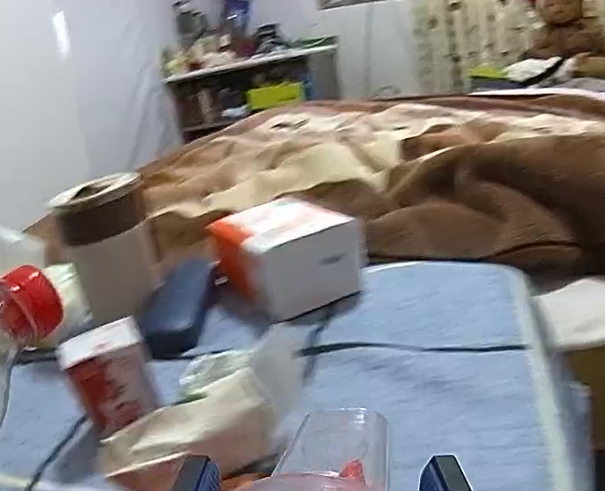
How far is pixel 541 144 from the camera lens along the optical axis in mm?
728

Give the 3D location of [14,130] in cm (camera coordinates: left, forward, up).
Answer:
(93.2, 169.7, 40.4)

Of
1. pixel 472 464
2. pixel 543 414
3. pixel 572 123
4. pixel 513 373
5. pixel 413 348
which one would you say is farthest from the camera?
pixel 572 123

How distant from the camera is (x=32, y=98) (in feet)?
5.83

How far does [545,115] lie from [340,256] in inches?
46.25

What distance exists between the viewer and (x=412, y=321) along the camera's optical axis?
0.44 m

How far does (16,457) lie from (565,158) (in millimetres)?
691

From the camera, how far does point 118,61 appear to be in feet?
7.33

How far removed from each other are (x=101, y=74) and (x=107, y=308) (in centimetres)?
189.1

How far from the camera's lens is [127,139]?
2.28 meters

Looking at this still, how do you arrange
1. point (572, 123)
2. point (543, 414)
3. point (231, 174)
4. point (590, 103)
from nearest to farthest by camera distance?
point (543, 414)
point (231, 174)
point (572, 123)
point (590, 103)

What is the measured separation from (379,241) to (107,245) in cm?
34.2

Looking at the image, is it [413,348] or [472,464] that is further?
[413,348]

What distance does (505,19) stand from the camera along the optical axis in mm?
2398

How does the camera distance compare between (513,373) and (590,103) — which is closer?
(513,373)

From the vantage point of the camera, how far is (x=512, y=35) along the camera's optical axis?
95.13 inches

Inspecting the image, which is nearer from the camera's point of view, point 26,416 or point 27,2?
point 26,416

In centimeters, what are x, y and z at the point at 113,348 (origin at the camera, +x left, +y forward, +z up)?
(11.7, 33.9, -6.1)

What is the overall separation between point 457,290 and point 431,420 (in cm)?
17.0

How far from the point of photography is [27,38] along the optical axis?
174.2cm

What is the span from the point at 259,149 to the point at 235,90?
147.8cm

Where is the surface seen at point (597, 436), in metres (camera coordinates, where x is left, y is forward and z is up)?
(-0.356, 0.598, -0.218)

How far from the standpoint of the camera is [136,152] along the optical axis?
2338 mm
